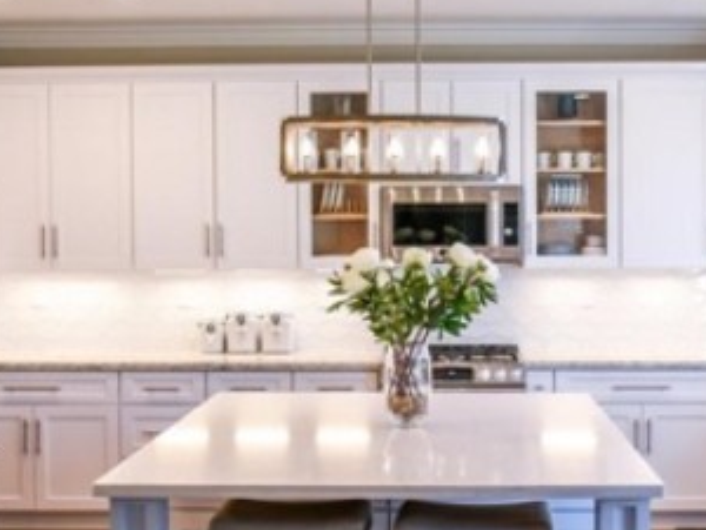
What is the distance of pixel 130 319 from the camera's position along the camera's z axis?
6486mm

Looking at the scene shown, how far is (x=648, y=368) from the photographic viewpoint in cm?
571

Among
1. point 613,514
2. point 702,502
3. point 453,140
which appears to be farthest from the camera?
point 702,502

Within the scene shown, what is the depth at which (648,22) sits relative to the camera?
604cm

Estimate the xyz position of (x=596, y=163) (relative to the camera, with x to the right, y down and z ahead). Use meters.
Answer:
(1.33, -0.55, 6.01)

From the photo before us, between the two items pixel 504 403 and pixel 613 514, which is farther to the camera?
pixel 504 403

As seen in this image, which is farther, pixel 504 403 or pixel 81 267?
pixel 81 267

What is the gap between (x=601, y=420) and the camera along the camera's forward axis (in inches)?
153

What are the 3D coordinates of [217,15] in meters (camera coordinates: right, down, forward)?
(-0.71, -1.32, 5.91)

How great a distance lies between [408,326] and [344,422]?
1.57 ft

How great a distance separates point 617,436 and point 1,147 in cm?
397

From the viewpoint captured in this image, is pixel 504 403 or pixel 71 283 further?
pixel 71 283

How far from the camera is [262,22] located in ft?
19.9

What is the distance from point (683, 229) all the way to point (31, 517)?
3752 mm

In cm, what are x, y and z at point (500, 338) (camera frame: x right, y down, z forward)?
(84, 41, 635)

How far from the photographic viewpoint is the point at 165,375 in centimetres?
582

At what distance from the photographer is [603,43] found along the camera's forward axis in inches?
243

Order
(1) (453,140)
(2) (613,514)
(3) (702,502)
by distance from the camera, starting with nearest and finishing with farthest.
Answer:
(2) (613,514), (1) (453,140), (3) (702,502)

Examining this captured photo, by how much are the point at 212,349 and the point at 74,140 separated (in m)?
1.36

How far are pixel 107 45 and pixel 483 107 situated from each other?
7.10ft

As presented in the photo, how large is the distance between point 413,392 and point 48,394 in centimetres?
276

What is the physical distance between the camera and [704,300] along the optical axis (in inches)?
246

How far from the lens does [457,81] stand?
235 inches
